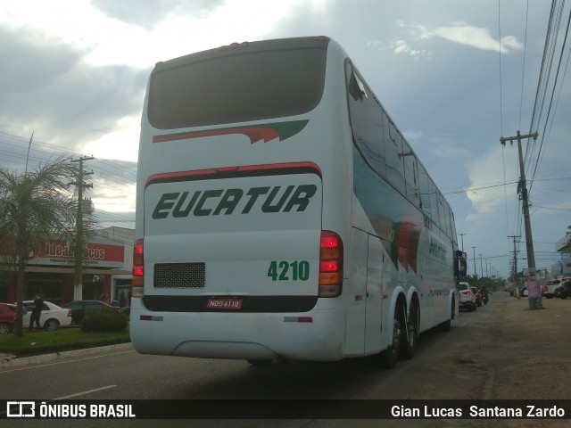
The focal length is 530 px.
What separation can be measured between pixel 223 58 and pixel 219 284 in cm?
297

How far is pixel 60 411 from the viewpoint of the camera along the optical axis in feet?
21.3

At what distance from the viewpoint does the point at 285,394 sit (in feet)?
23.6

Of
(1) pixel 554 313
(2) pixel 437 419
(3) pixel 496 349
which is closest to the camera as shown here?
(2) pixel 437 419

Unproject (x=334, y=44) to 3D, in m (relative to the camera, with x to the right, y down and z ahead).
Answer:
(0.61, -2.13, 6.67)

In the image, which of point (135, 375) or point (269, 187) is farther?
point (135, 375)

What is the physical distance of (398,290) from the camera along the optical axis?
8.84 m

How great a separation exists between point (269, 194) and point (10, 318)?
17.8 metres

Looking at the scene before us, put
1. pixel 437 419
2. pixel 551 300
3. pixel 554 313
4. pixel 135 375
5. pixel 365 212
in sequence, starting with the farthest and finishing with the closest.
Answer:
1. pixel 551 300
2. pixel 554 313
3. pixel 135 375
4. pixel 365 212
5. pixel 437 419

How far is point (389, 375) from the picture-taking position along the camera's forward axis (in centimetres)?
848

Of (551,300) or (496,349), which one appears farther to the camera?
(551,300)

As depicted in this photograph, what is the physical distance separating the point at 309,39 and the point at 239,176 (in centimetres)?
196

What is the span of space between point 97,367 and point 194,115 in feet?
20.2

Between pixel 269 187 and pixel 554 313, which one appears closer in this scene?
pixel 269 187

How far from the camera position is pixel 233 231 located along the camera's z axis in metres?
6.36

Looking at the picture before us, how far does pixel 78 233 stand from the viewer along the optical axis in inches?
611

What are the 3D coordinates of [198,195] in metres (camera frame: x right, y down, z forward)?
(-1.07, -0.23, 6.57)

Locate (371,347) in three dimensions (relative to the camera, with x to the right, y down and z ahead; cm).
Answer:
(115, 178, 710)

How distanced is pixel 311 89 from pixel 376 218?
7.09 ft

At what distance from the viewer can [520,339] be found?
13734 millimetres

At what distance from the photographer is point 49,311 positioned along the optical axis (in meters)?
22.5

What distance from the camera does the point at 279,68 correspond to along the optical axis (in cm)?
668

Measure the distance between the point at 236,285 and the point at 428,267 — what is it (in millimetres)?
7352
